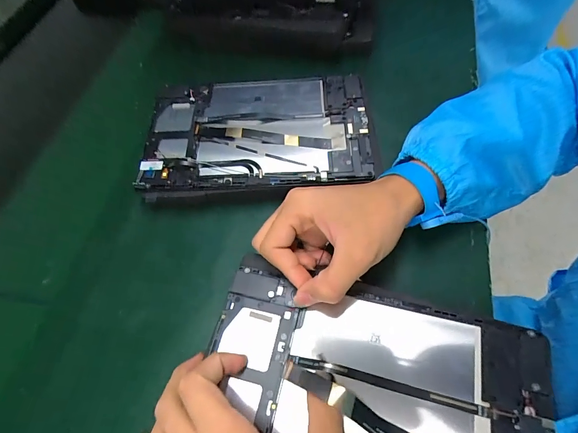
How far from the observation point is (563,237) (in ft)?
3.37

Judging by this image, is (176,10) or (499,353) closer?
(499,353)

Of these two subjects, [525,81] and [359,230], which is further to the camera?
[525,81]

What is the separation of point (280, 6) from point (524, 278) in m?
1.10

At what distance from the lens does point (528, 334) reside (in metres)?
0.24

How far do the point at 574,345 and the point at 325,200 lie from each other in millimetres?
236

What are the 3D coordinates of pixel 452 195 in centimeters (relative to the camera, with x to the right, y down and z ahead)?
(13.4, -1.7, 26.9)

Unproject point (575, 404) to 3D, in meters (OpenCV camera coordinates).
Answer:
(0.219, 0.143, 0.249)

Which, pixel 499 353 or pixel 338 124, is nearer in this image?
pixel 499 353

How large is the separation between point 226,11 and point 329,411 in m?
0.45

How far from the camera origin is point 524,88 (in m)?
0.30

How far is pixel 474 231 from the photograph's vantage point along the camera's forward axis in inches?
12.10

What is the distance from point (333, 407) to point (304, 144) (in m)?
0.24

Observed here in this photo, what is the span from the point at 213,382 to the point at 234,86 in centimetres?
31.6

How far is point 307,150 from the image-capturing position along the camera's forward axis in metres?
0.34

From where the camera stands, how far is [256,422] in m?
0.23

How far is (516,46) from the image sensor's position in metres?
0.73

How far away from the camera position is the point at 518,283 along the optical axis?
3.450ft

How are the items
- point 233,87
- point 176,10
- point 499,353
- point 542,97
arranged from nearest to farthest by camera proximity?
1. point 499,353
2. point 542,97
3. point 233,87
4. point 176,10

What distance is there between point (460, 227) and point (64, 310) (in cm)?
38.8

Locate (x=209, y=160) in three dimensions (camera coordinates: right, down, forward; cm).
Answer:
(-8.3, -5.8, 34.2)

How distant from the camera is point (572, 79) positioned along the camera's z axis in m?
0.30

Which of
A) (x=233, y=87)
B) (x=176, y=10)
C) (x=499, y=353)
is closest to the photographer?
(x=499, y=353)
